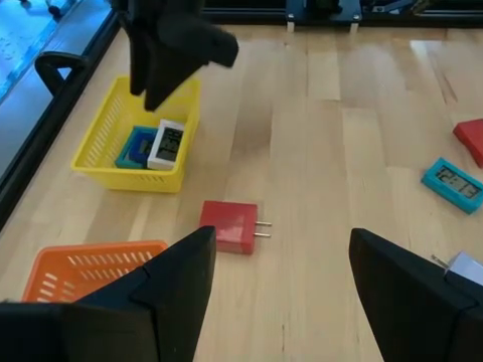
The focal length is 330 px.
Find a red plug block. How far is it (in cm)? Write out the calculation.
Position in the image: (231, 226)
Edge pixels: (232, 252), (237, 202)
Size in the image = sqrt((237 - 232)^2 + (252 - 202)^2) = 50 px
Physical size: about 5.0 cm
Depth = focal length * physical size / size in the image = 330 * 5.0 / 50 = 33.0 cm
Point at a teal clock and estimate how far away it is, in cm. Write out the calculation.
Position in the image: (458, 185)
Edge pixels: (446, 199), (464, 172)
Size in the image = sqrt((464 - 446)^2 + (199 - 172)^2) = 32 px
Physical size: about 3.7 cm
Depth = focal length * physical size / size in the image = 330 * 3.7 / 32 = 38.2 cm
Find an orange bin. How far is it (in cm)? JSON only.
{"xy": [92, 270], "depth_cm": 30.1}
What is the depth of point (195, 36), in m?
0.252
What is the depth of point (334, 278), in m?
0.313
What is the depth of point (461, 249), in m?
0.323
